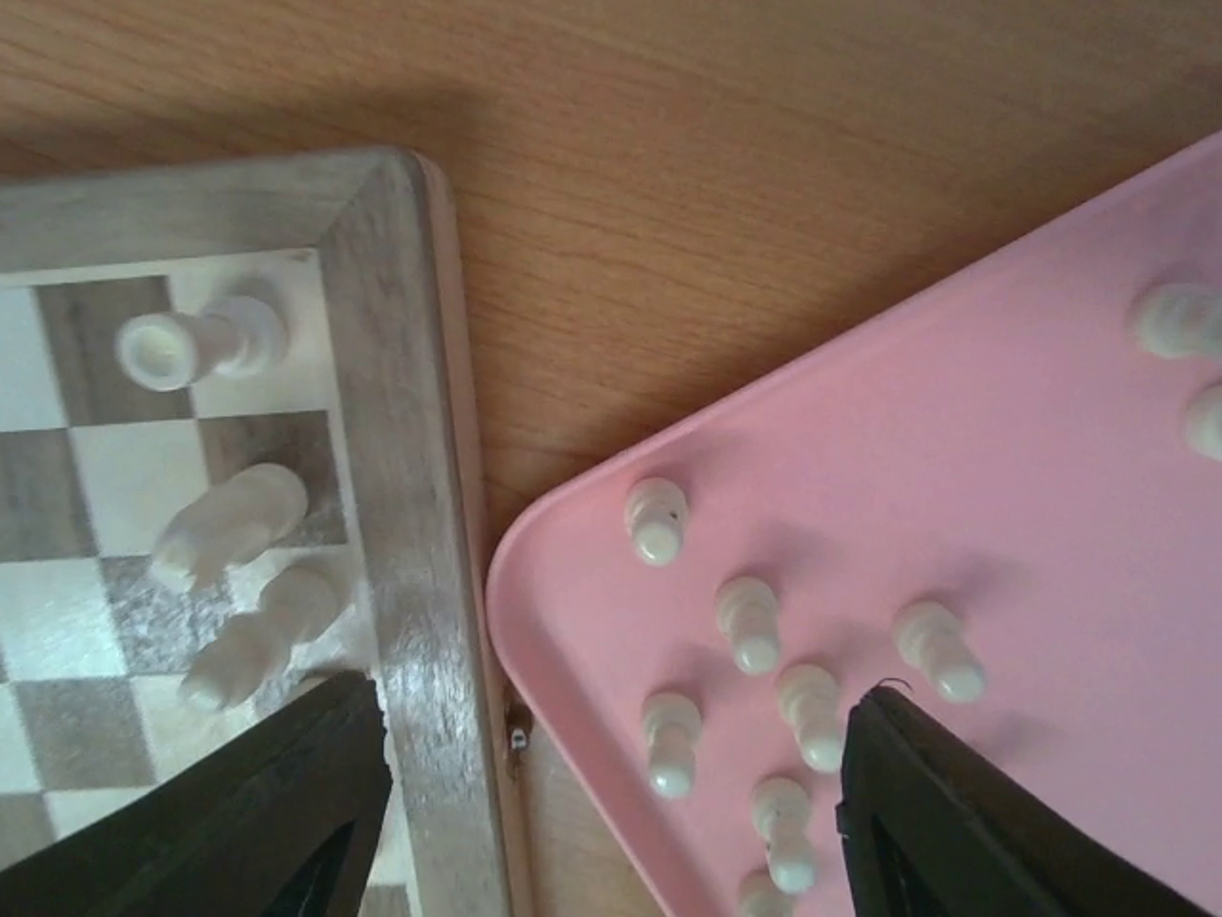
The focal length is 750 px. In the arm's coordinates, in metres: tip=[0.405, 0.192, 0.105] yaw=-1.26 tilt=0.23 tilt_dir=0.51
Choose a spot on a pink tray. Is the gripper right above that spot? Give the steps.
Pink tray: pixel (993, 499)
Spot straight below the gripper: (637, 548)
Offset right in the image: about 0.086 m
Offset up in the image: about 0.005 m
Image right, in the arm's axes = (cos(yaw), sin(yaw)) = (cos(-1.26), sin(-1.26)) = (0.306, -0.952)
Image up, in the arm's axes = (-sin(yaw), cos(yaw)) = (0.952, 0.306)
Move = offset right * image right + offset up * image up = 0.086 * (0.306, -0.952) + 0.005 * (0.952, 0.306) = (0.031, -0.080) m
New position = tip + move = (0.405, 0.192) + (0.031, -0.080) = (0.436, 0.112) m
Length of the move = sqrt(0.031^2 + (-0.080)^2) = 0.086 m
Lined up (within 0.02 m)? 0.086 >= 0.02, so no
